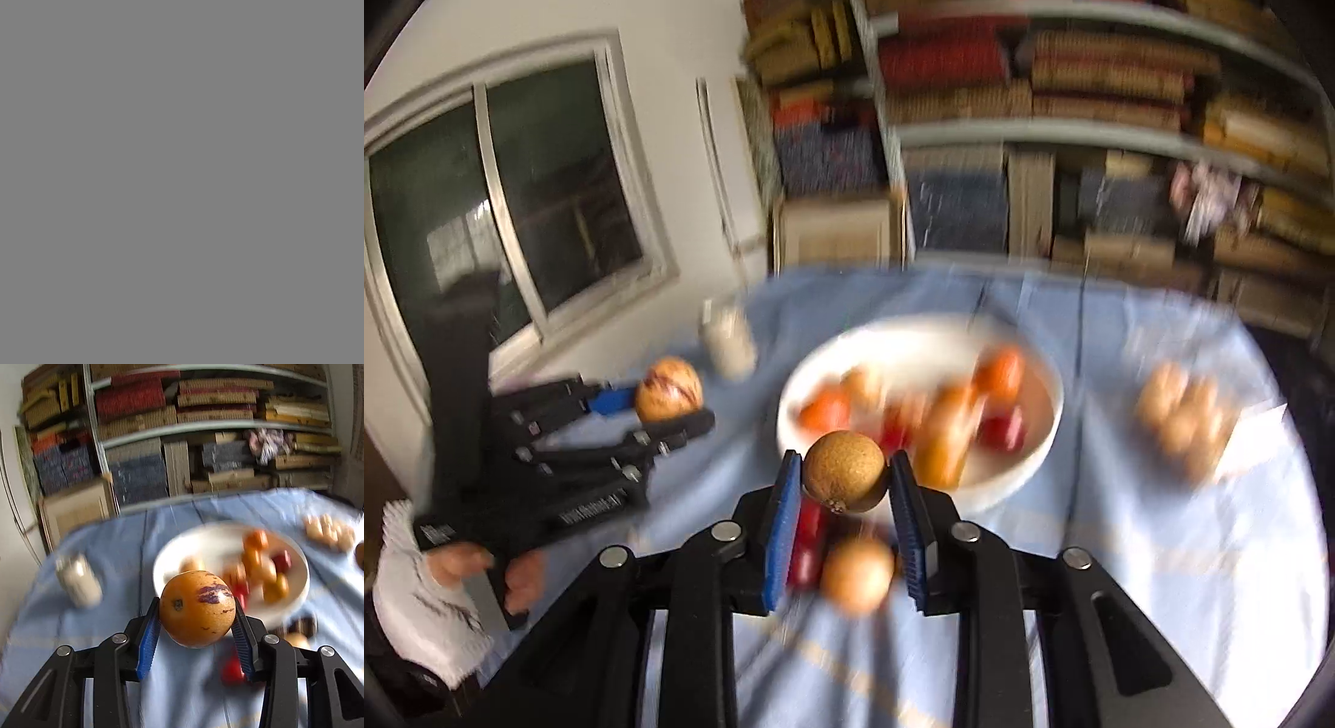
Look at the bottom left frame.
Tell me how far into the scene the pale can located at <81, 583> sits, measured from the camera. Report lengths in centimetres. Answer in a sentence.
The range from the camera to the pale can located at <81, 583> is 29 cm.
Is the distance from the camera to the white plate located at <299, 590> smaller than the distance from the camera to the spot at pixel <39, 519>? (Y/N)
Y.
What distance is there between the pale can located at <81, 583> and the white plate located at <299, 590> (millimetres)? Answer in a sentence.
Between the pale can located at <81, 583> and the white plate located at <299, 590>, the distance is 342 mm.
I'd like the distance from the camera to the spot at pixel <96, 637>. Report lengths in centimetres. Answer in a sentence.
From the lens, the spot at pixel <96, 637> is about 26 cm away.
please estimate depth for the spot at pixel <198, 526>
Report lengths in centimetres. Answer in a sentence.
The distance between the lens and the spot at pixel <198, 526> is 50 cm.
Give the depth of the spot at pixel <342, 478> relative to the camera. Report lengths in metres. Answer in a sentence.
The spot at pixel <342, 478> sits 1.19 m from the camera.
